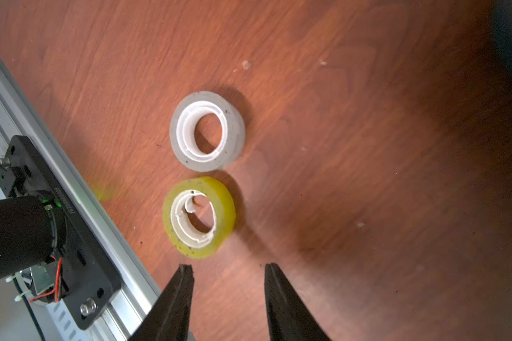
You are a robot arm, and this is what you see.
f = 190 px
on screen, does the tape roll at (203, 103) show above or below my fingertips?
above
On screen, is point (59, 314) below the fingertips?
yes
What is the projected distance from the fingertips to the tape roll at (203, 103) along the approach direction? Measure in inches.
approx. 2.4 in
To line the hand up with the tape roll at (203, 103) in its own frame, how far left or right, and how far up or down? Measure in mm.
19 mm left, 69 mm up
